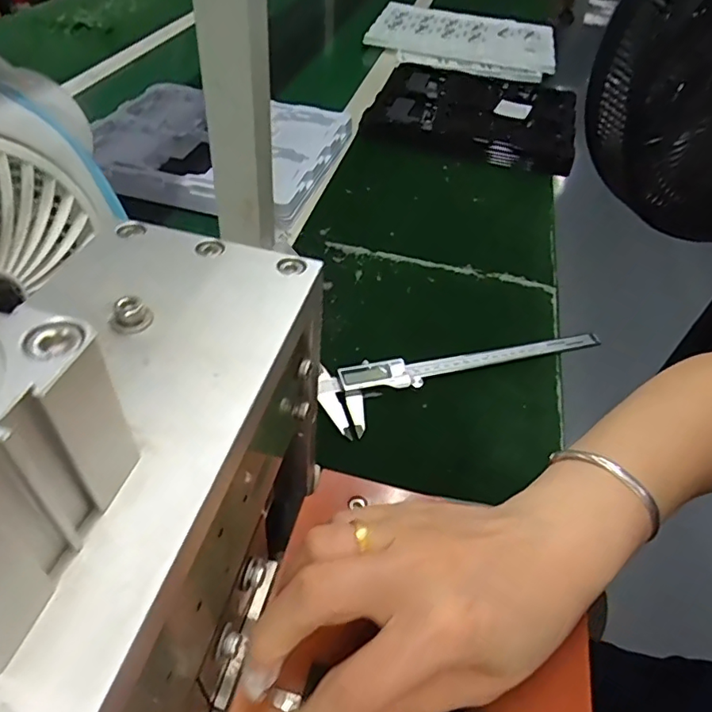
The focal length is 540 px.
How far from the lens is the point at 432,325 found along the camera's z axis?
1.736 ft

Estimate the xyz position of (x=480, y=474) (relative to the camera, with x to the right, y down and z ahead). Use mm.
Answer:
(97, 92, 420)

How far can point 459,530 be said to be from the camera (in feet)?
0.718

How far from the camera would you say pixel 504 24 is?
115.3 centimetres

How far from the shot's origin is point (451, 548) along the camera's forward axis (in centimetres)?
20.7

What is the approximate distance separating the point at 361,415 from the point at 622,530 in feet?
0.790

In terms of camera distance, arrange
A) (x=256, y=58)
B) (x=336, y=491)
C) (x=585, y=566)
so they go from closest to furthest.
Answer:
(x=585, y=566) < (x=336, y=491) < (x=256, y=58)

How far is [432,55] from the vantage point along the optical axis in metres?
1.062

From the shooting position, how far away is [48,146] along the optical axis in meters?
0.323

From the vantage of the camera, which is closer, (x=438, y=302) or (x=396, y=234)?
(x=438, y=302)

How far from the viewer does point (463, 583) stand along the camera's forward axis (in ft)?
0.641

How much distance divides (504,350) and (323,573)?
1.195ft

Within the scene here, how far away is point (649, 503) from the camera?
0.807ft

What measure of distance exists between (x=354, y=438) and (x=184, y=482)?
1.017 feet

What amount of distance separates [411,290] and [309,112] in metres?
0.369

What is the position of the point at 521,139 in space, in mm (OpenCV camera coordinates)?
(248, -324, 810)

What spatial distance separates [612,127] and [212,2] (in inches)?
14.15

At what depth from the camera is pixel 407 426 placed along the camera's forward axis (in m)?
0.441

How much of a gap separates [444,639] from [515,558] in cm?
4.8

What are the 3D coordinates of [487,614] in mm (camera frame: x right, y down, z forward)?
(46, 91, 191)

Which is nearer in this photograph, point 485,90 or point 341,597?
point 341,597

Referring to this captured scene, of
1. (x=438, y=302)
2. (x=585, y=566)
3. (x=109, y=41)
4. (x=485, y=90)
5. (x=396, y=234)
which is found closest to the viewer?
(x=585, y=566)

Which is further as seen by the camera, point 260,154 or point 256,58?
point 260,154
